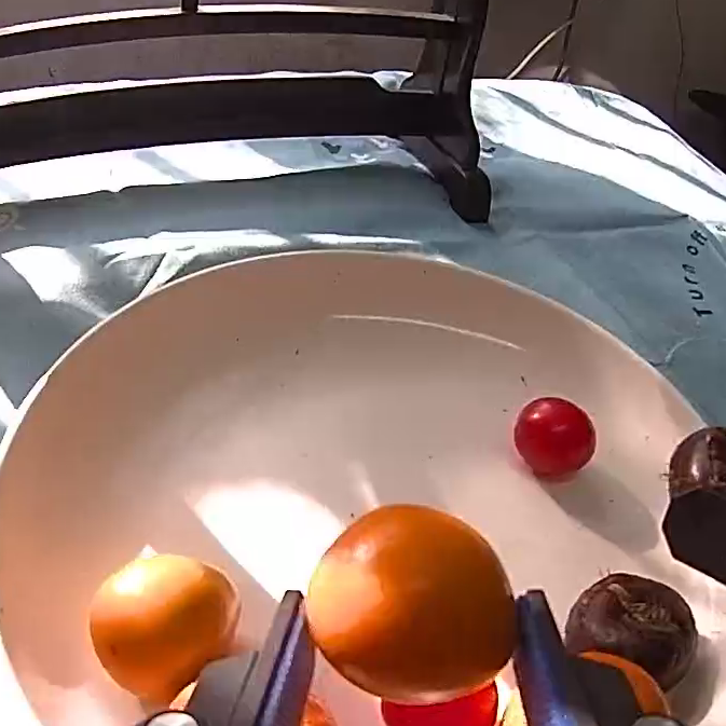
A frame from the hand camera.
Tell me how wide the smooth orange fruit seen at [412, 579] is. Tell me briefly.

That'd be about 3.7 cm.

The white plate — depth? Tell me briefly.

The camera is 26.5 cm from the white plate.

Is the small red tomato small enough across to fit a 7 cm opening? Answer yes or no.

Yes.

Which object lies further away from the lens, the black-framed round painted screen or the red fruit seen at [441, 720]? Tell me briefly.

The black-framed round painted screen is more distant.

